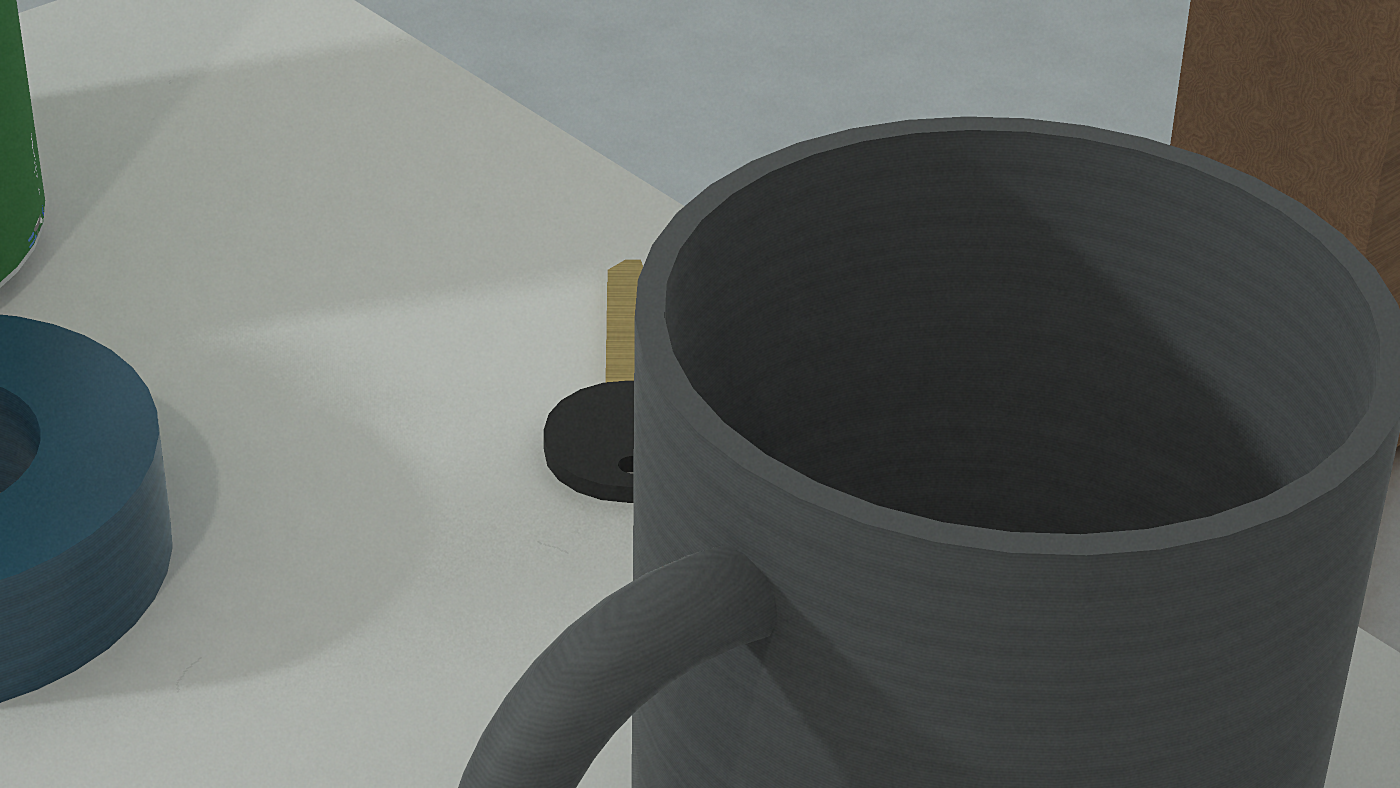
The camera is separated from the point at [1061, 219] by 309 millimeters.
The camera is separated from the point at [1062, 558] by 243 millimeters.
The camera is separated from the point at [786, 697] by 264 millimeters.
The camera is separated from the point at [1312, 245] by 288 millimeters.
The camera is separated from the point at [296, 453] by 383 millimeters.
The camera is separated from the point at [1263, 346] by 300 millimeters.
